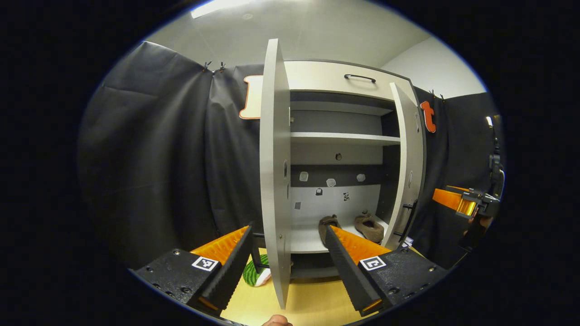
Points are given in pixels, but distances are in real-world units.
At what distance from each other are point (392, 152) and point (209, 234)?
1.11m

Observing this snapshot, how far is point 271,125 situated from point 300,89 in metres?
0.33

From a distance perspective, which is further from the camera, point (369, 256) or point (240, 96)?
point (240, 96)

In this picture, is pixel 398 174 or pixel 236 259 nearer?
pixel 236 259

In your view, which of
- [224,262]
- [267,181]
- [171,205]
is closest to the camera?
[224,262]

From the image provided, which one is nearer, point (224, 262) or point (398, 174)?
point (224, 262)

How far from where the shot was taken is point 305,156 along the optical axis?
0.69 m

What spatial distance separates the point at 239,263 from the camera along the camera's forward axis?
8.5cm

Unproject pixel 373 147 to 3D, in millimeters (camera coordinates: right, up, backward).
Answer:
(425, 105, -655)

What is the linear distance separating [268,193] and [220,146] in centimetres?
70.6

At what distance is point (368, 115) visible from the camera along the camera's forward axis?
0.63 metres

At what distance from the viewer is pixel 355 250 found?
89 millimetres

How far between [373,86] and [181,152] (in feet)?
2.85

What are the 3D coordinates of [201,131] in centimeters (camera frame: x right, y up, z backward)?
(-51.0, 22.4, -69.9)

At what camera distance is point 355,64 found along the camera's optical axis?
37.0 centimetres

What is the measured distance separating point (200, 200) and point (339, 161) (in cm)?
77.5

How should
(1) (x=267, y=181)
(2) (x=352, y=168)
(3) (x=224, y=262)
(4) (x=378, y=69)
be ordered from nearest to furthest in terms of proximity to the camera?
(3) (x=224, y=262), (1) (x=267, y=181), (4) (x=378, y=69), (2) (x=352, y=168)

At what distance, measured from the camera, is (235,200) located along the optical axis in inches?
30.37

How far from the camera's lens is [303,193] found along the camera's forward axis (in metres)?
0.71

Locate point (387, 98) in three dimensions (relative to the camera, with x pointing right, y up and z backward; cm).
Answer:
(34.0, 27.0, -37.1)

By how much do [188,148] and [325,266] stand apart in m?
0.98

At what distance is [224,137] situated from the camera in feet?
2.43

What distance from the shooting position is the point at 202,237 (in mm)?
618
